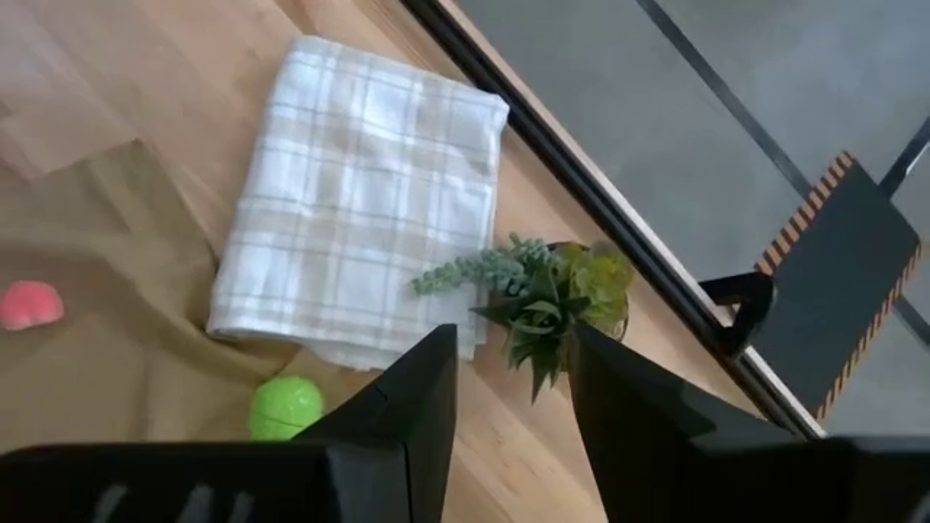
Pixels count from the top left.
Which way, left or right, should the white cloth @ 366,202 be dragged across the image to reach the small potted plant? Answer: right
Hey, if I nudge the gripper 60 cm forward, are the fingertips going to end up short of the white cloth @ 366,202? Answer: no
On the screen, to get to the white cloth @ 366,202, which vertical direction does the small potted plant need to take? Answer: up
